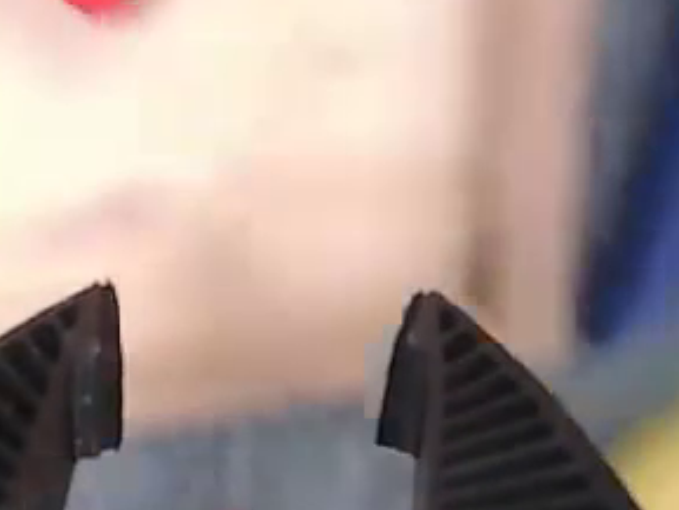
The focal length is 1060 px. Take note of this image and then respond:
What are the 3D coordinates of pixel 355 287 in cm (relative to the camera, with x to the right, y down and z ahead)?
(0.2, 0.5, 16.6)

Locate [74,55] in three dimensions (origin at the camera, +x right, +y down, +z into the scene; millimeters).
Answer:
(-36, -27, 139)

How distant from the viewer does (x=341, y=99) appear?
0.497 ft

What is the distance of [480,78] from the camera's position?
15.6 centimetres

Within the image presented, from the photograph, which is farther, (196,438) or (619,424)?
(619,424)

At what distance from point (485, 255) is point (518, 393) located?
57 mm

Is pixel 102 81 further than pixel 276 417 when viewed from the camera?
No

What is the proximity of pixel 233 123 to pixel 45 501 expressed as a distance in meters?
0.06

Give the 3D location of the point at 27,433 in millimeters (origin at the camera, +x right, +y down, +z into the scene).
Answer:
(-30, 17, 101)

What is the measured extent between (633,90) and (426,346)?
2.68 inches

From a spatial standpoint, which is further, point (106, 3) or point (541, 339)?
point (541, 339)

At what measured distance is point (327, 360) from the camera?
0.17 meters

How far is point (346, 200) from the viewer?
0.16 m

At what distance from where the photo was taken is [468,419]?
10.8 cm

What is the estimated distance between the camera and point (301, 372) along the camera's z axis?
0.17m

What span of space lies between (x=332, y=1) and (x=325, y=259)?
0.131 ft

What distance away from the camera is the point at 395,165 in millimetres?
158

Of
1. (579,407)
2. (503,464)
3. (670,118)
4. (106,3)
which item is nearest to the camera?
(503,464)

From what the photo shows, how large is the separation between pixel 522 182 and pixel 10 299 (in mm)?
79

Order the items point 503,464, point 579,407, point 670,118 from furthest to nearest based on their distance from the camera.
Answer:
point 579,407 > point 670,118 > point 503,464

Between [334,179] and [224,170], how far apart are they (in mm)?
17

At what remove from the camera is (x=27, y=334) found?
4.41 inches

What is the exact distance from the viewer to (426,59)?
0.15m
